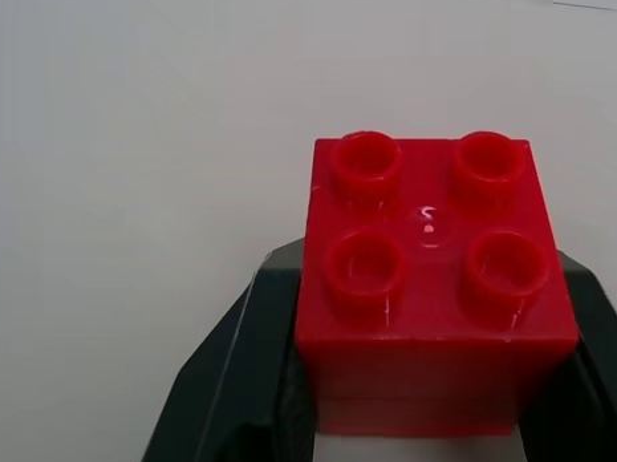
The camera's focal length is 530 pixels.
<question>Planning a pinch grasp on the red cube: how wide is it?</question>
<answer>3.3 cm</answer>
